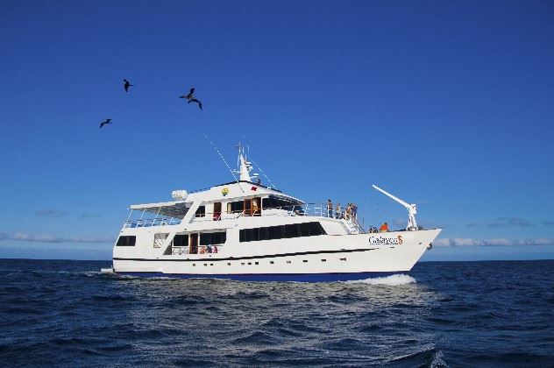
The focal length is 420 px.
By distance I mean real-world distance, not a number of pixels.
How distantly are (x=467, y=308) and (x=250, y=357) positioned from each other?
9.79 meters

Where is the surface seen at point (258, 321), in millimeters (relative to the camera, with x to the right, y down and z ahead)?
(-537, 3908, 11938)

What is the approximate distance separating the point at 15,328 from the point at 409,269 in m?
17.0

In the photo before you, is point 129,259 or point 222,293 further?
point 129,259

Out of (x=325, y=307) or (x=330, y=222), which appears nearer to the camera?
(x=325, y=307)

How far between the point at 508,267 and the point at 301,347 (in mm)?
83957

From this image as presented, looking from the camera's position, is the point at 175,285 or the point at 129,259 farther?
the point at 129,259

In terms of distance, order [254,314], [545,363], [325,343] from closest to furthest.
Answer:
[545,363]
[325,343]
[254,314]

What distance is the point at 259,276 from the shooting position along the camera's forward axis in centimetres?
2323

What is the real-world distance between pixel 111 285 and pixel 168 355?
17380 millimetres

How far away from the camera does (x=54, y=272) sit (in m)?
41.3

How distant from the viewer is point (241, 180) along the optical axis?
27.0m

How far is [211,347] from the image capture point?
28.5 ft

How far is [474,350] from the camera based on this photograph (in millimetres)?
8453

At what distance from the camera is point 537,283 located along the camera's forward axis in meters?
29.7

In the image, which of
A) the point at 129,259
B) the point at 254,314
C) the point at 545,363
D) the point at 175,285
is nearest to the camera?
the point at 545,363

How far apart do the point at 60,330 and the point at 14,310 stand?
4.56 m

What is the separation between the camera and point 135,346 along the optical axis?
875 centimetres

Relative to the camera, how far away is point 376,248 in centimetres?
2098

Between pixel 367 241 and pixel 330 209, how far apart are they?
2.85m

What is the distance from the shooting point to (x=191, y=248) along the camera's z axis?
26719 millimetres

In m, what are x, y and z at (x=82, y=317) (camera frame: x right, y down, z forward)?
(-5.77, 3.97, 12.46)

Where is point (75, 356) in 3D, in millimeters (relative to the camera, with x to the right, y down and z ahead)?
(-3859, 3304, 8039)
